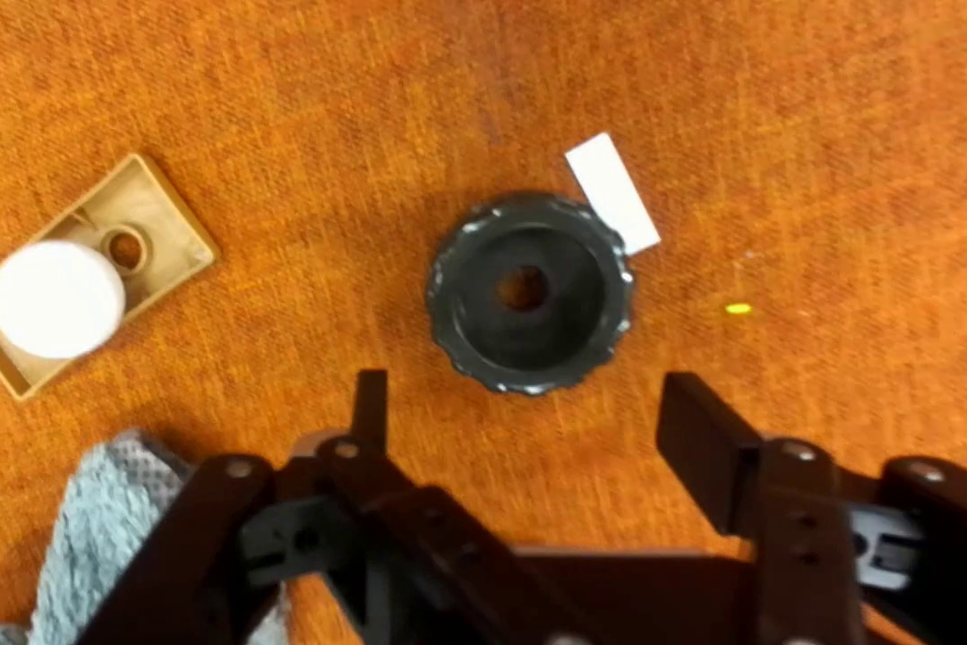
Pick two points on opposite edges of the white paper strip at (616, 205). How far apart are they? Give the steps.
True size: about 3.9 cm
Opposite edges: (584, 141), (640, 252)
Size in the image = sqrt((640 - 584)^2 + (252 - 141)^2) = 124 px
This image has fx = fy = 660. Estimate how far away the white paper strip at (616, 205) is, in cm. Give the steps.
Distance = focal length * true size / size in the image = 660 * 3.9 / 124 = 20.8 cm
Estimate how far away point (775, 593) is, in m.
0.077
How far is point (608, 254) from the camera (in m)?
0.192
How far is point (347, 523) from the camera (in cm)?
11.0
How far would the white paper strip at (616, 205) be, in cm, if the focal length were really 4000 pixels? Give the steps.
Distance = focal length * true size / size in the image = 4000 * 3.9 / 124 = 125.8 cm
